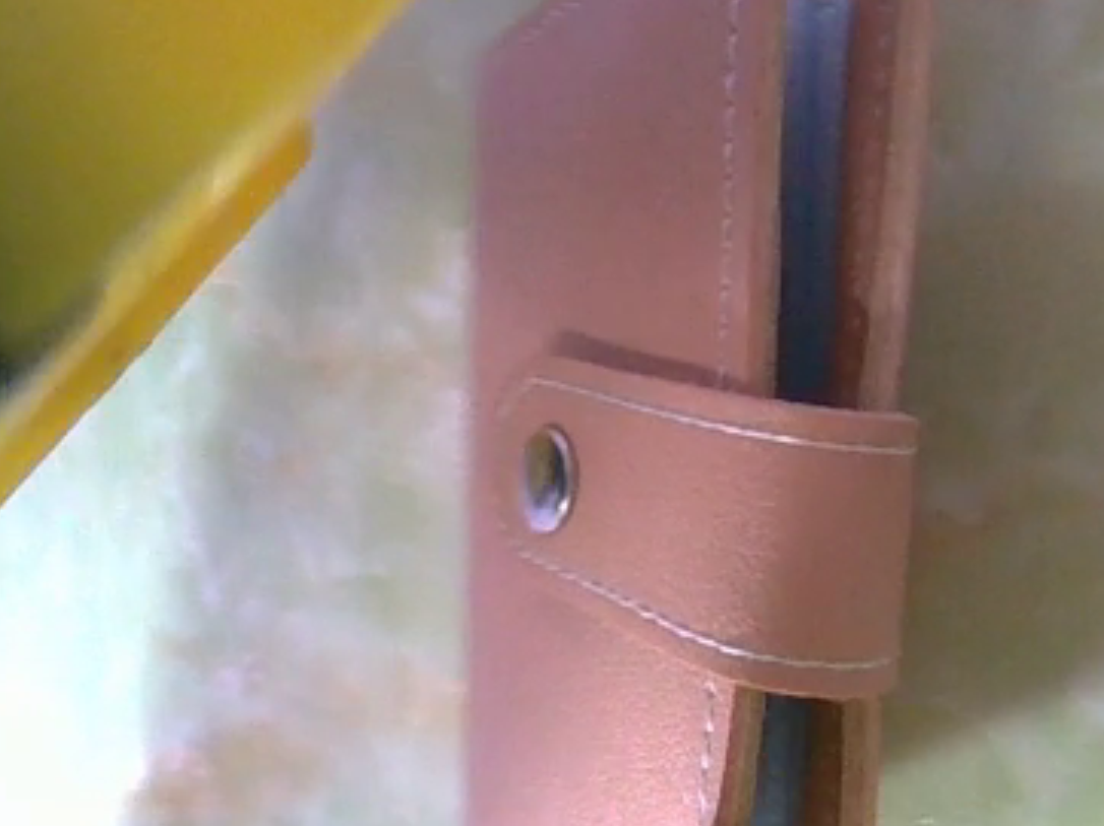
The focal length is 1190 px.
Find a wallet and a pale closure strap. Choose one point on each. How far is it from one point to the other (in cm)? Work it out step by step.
Wallet: at (706, 117), depth ≈ 9.8 cm
Pale closure strap: at (727, 525), depth ≈ 9.2 cm
Difference across the image ≈ 3.3 cm
Depth difference = 9.8 − 9.2 = 0.6 cm
Straight-line distance = √(difference across the image² + depth difference²) = √(3.3² + 0.6²) = 3.4 cm
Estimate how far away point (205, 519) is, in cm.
23.3
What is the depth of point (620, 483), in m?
0.102
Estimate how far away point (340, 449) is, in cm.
20.0
